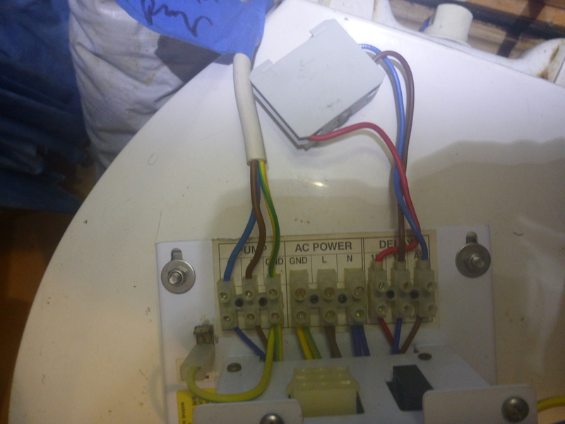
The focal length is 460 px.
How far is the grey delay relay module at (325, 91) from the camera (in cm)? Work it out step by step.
Edges: (274, 120), (361, 48)
Physical size ≈ 4.9 cm
Size in pixels = √((361 - 274)² + (120 - 48)²) = 113 px
Distance = focal length × physical size / size in pixels = 460 × 4.9 / 113 = 19.9 cm
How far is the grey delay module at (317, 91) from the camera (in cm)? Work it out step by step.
Edges: (273, 117), (360, 47)
Physical size ≈ 5.7 cm
Size in pixels = √((360 - 273)² + (117 - 47)²) = 112 px
Distance = focal length × physical size / size in pixels = 460 × 5.7 / 112 = 23.4 cm
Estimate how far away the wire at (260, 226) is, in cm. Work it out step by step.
Edges: (256, 160), (251, 278)
Physical size ≈ 4.9 cm
Size in pixels = √((256 - 251)² + (278 - 160)²) = 118 px
Distance = focal length × physical size / size in pixels = 460 × 4.9 / 118 = 19.1 cm
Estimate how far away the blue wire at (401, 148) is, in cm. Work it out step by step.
Edges: (379, 48), (428, 258)
Physical size ≈ 9.0 cm
Size in pixels = √((428 - 379)² + (258 - 48)²) = 216 px
Distance = focal length × physical size / size in pixels = 460 × 9.0 / 216 = 19.2 cm
